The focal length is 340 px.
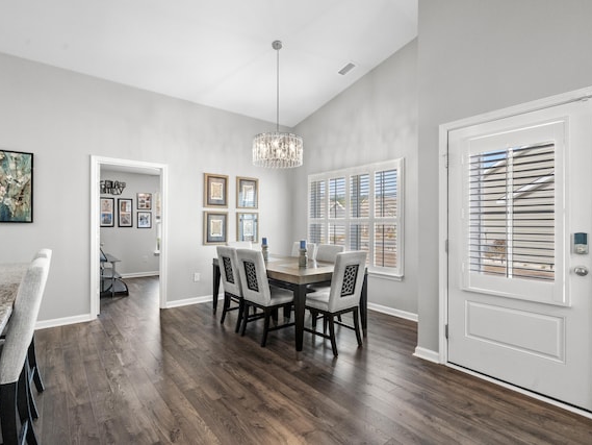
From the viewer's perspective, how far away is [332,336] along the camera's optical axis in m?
3.12

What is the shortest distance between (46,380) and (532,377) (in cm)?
358

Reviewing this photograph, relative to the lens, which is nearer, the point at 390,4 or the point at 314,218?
the point at 390,4

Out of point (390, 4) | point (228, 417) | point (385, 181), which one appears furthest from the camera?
point (385, 181)

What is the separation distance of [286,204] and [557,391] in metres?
4.55

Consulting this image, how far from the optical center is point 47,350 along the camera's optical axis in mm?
3156

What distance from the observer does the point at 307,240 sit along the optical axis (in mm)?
5936

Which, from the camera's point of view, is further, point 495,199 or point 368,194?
point 368,194

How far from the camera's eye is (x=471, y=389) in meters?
2.52

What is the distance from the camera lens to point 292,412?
7.25 feet

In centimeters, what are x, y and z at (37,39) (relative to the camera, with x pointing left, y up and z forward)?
(265, 188, 342)

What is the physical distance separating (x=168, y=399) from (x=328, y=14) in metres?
3.90

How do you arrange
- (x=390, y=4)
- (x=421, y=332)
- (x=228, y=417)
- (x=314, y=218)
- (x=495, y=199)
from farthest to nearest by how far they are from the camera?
(x=314, y=218) > (x=390, y=4) > (x=421, y=332) > (x=495, y=199) > (x=228, y=417)

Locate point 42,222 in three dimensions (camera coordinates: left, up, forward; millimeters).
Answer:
(2891, 0, 3800)

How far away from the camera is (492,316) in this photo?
2.62m

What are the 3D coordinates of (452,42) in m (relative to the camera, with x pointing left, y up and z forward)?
(-1.30, 1.50, 2.87)

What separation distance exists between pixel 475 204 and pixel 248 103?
12.3ft

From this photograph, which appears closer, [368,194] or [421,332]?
[421,332]

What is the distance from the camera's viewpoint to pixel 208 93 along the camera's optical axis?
4.84m

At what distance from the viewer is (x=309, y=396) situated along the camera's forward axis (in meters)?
2.40

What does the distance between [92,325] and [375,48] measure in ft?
15.9

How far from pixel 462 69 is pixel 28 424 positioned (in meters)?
3.75

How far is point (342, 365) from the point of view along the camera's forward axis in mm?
2926
